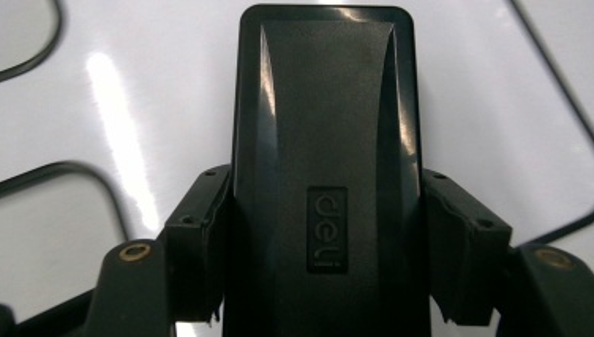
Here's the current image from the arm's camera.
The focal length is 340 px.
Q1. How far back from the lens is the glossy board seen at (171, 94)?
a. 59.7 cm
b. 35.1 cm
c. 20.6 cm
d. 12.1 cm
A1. d

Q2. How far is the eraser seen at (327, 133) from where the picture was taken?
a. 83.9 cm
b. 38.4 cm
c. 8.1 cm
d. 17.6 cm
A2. c

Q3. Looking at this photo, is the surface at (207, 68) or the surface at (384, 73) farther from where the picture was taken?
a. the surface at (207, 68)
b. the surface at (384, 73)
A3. a

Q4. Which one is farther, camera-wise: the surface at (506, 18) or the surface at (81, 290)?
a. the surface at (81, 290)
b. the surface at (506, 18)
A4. b

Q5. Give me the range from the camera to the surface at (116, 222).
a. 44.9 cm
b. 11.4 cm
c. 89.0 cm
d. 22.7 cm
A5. b

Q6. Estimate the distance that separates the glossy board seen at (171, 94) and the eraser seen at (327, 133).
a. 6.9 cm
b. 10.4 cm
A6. a

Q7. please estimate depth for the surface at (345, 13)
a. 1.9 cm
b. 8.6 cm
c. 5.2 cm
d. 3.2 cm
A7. b

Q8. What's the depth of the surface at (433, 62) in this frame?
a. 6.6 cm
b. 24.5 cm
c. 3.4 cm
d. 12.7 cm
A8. d

